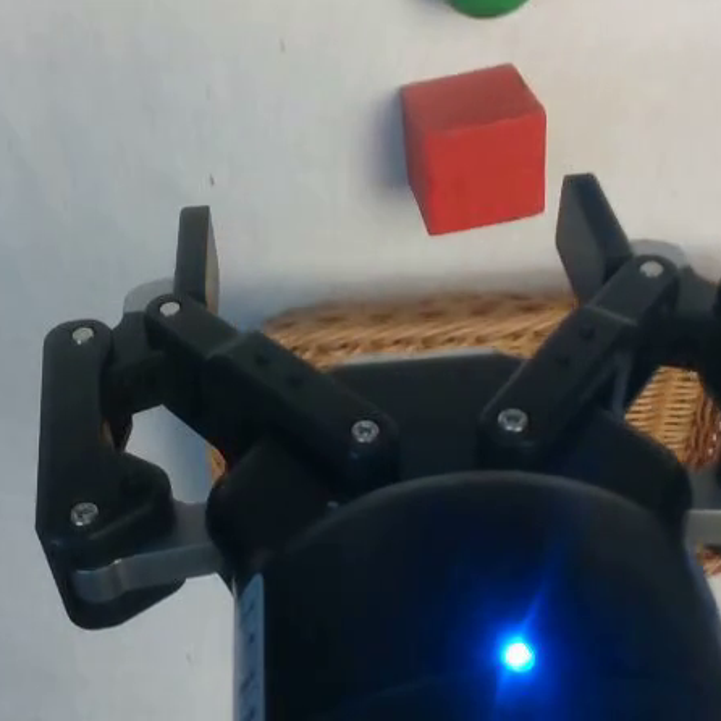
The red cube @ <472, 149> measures 6 cm across.
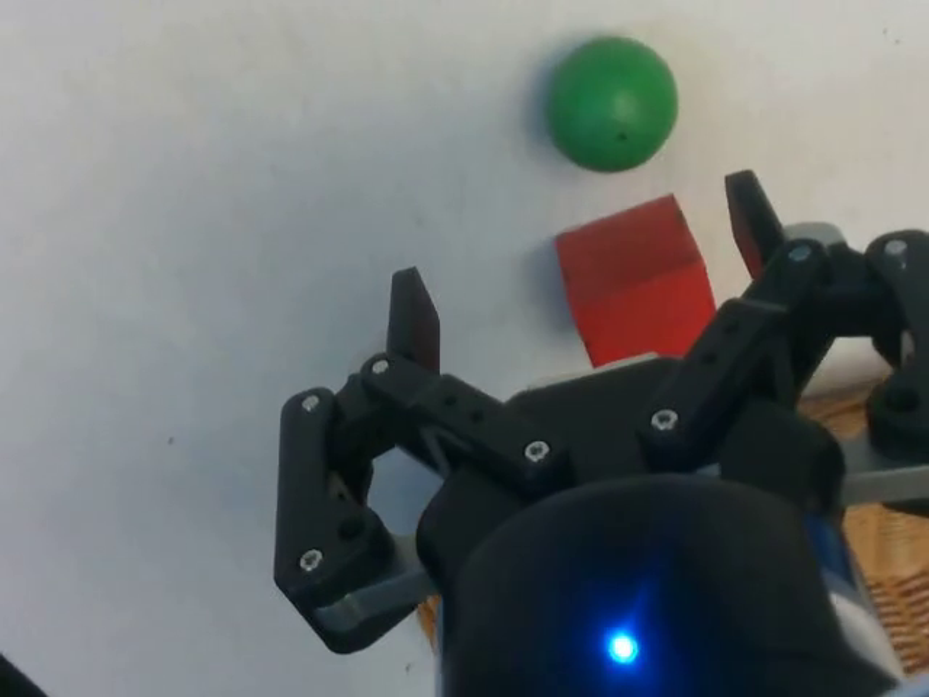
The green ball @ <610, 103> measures 4 cm across.
